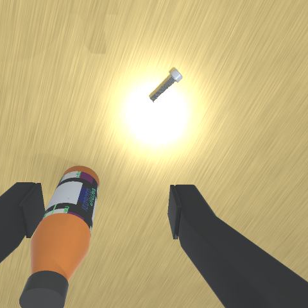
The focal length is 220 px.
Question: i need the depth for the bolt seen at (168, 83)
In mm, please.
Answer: about 246 millimetres

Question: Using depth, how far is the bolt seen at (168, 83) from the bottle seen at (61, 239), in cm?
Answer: about 18.5 centimetres

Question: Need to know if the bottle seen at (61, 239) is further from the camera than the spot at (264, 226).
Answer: no

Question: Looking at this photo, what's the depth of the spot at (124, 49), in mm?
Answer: about 234 millimetres

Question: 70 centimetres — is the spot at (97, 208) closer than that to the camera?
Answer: yes

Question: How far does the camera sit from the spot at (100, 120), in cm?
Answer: about 26.0 centimetres

